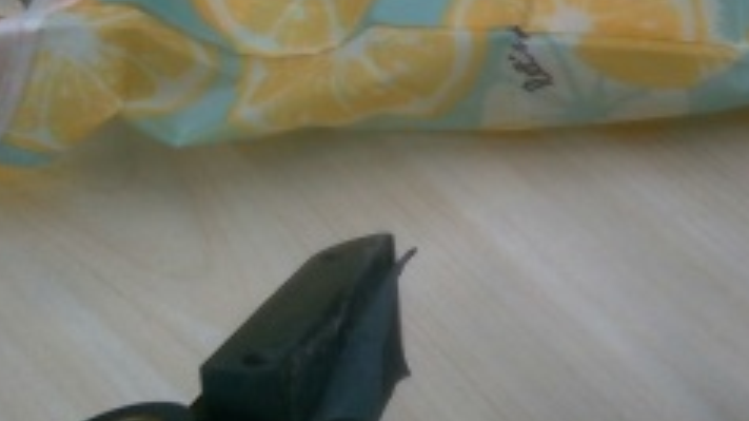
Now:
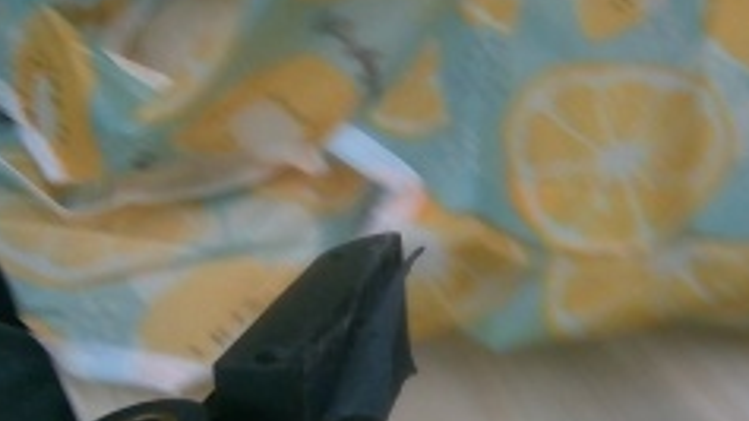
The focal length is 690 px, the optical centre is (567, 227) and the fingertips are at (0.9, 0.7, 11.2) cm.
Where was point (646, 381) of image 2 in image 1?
[334, 162]
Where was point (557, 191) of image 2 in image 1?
[250, 1]
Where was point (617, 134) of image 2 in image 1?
out of view
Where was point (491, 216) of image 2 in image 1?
[158, 10]
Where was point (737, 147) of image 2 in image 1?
out of view
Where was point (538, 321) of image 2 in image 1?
[225, 119]
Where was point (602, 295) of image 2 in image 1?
[286, 88]
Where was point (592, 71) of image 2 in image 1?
out of view
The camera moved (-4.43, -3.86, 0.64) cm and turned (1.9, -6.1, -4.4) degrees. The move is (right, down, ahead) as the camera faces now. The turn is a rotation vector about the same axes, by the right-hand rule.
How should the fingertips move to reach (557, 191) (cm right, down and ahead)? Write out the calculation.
Same point in image 1: (250, 1)
Lens distortion: small
Corrected for the turn = (250, 1) rotated by (-1.9, 6.1, 4.4) degrees = (354, 15)
Disparity in x = 354 - 557 = -203 px
Pixels from centre = 354 - 567 = -213 px
Depth = (focal length · move right - pixels from centre · move ahead) / disparity = (690 · (-4.43) - (-213) · 0.64) / (-203) = (-3056.7 - (-136.32)) / (-203) = -2920.38 / (-203) = 14.4 cm
Right of the camera = (x - centre x) · depth / focal length = (557 - 567) · 14.4 / 690 = -0.2 cm
Down from the camera = (y - centre y) · depth / focal length = (191 - 227) · 14.4 / 690 = -0.8 cm
From the fingertips = (right, down, depth) - fingertips = (-0.2, -0.8, 14.4) - (0.9, 0.7, 11.2) = (-1.1, -1.5, 3.2) cm
Is that point where the fingertips would close? no
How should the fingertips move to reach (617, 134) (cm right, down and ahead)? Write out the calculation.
Same point in image 1: out of view, so can't triangulate
Estimated depth ≈ 14.4 cm
Right of the camera = (x - centre x) · depth / focal length = (617 - 567) · 14.4 / 690 = 1.0 cm
Down from the camera = (y - centre y) · depth / focal length = (134 - 227) · 14.4 / 690 = -1.9 cm
From the fingertips = (right, down, depth) - fingertips = (1.0, -1.9, 14.4) - (0.9, 0.7, 11.2) = (0.1, -2.6, 3.2) cm
Is that point where the fingertips would close? no
